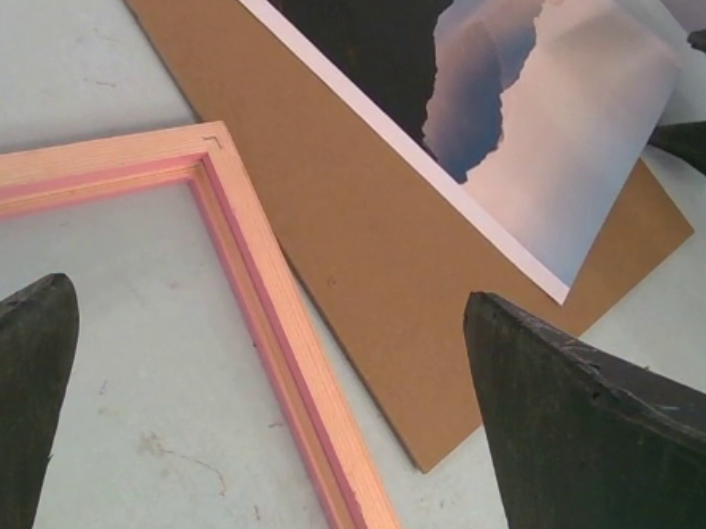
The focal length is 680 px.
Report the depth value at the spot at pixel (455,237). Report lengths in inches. 15.6 in
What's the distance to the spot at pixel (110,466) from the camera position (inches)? 10.2 in
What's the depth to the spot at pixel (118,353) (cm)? 27.6 cm
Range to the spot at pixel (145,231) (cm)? 30.2 cm
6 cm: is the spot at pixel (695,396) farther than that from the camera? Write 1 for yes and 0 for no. 1
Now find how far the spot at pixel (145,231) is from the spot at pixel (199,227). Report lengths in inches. 1.0 in
